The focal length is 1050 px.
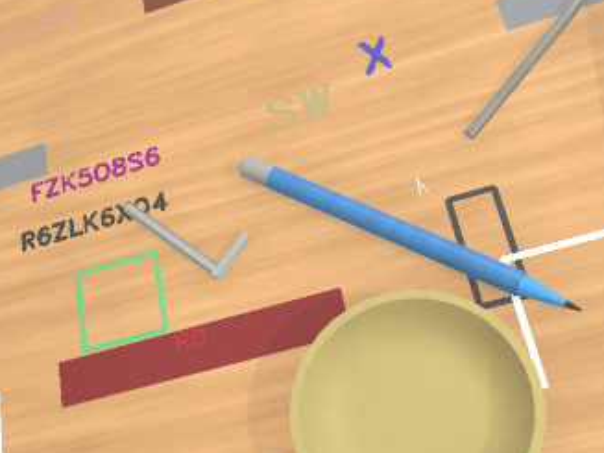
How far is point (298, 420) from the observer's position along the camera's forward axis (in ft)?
1.10

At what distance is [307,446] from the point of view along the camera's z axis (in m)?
0.33

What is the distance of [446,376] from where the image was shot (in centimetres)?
34.1

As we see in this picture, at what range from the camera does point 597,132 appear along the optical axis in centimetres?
36.7

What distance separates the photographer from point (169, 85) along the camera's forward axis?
41.9 cm

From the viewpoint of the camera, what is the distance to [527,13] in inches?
15.47

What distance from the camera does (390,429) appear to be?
1.109 ft

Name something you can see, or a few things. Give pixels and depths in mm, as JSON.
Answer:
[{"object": "bowl", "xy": [418, 415], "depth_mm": 338}, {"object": "pen", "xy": [401, 233], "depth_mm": 360}, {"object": "hex key", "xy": [189, 248], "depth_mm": 382}]

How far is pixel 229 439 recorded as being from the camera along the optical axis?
35.3cm

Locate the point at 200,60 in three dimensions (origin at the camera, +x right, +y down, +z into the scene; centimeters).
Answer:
(-4.1, -6.7, 42.1)
